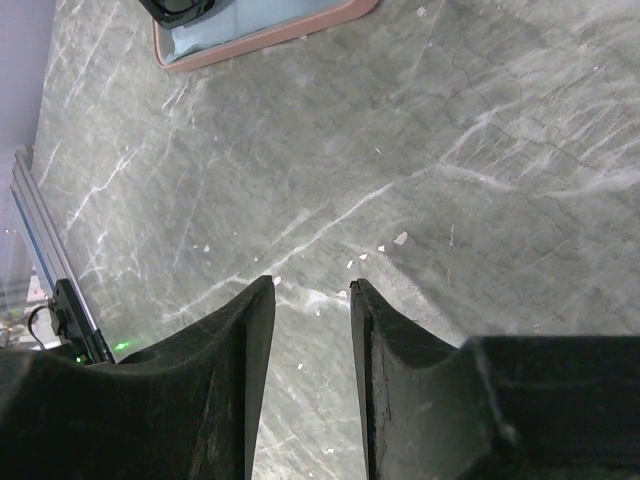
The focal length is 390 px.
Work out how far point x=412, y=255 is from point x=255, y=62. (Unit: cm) About 13.5 centimeters
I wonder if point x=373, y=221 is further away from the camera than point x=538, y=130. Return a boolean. True
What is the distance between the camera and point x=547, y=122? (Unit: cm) About 12.9 centimeters
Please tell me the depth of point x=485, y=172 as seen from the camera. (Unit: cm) About 14.4 centimeters
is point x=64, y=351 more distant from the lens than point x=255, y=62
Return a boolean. True
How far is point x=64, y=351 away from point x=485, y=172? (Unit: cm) About 44.1 centimeters
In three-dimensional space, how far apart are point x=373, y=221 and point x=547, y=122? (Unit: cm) About 7.7 centimeters
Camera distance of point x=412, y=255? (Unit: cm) About 16.7 centimeters
